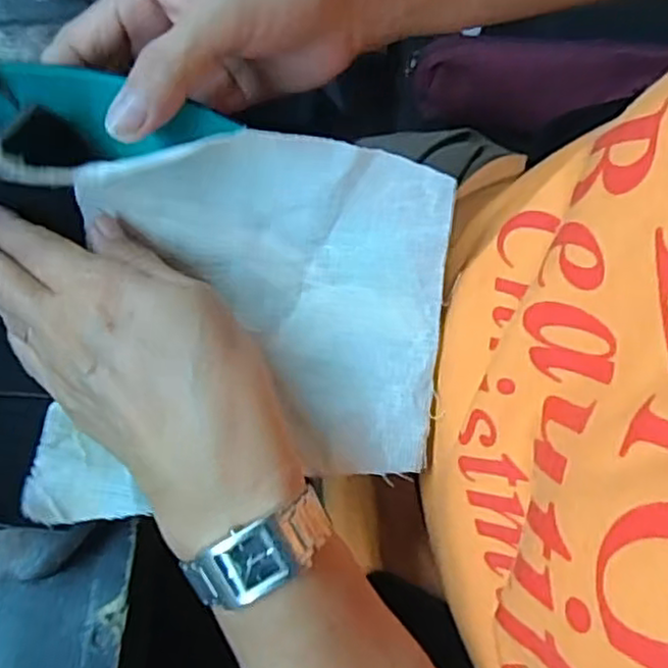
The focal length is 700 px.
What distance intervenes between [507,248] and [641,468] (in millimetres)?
119

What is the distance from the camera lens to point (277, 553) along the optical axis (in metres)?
0.23

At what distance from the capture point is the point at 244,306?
302 millimetres

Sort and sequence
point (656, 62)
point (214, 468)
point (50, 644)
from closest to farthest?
1. point (214, 468)
2. point (50, 644)
3. point (656, 62)

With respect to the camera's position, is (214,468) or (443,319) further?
(443,319)

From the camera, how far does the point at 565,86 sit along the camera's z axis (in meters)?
0.58

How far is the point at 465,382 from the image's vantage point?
11.59 inches

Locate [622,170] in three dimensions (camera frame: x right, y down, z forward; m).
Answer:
(0.090, -0.052, 0.238)

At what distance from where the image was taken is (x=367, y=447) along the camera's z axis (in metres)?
0.30

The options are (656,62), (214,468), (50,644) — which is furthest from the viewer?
(656,62)

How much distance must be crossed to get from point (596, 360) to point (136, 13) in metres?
0.21

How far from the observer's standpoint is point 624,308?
0.23 metres

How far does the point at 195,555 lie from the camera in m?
0.23

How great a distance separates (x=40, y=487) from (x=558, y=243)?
0.21 metres

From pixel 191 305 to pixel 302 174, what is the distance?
70mm

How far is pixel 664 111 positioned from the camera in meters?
0.23

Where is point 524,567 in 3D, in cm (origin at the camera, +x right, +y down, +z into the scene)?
(5.8, 7.4, 23.4)

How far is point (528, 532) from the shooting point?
0.776ft

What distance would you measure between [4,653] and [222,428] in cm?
16.9

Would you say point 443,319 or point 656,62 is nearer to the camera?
point 443,319

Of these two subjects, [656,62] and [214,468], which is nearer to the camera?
[214,468]

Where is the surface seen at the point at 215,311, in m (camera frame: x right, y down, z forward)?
(-0.044, -0.008, 0.249)

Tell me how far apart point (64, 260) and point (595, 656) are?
21.5 centimetres
